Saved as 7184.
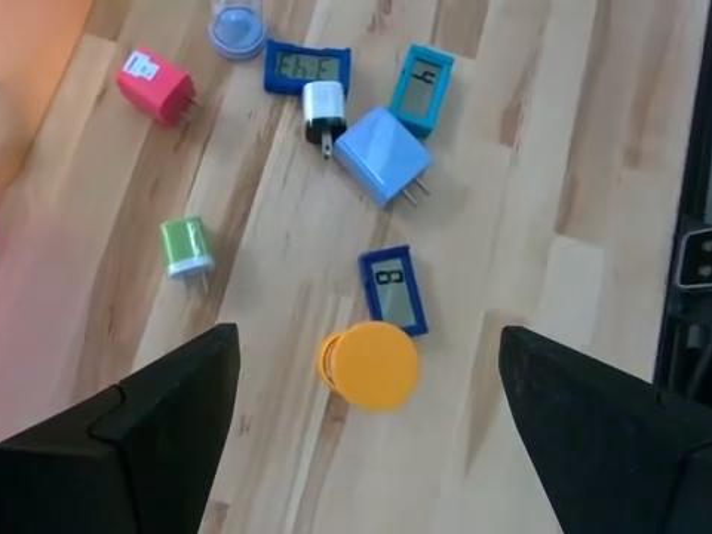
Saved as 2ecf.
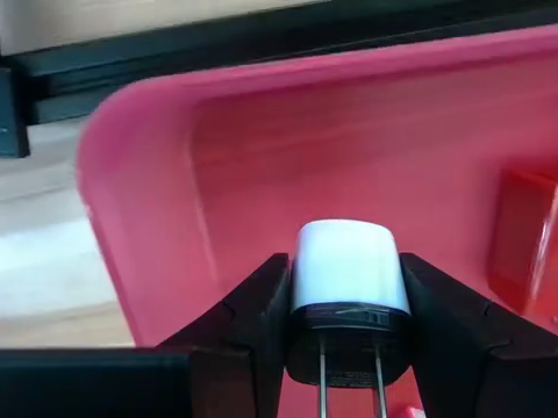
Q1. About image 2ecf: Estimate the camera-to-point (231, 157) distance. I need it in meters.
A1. Estimated at 0.140 metres.

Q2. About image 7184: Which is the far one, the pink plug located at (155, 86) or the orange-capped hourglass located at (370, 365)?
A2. The pink plug is further.

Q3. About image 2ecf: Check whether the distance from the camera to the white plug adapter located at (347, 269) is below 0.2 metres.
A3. yes

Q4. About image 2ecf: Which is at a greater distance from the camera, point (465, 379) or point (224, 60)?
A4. That would be point (224, 60).

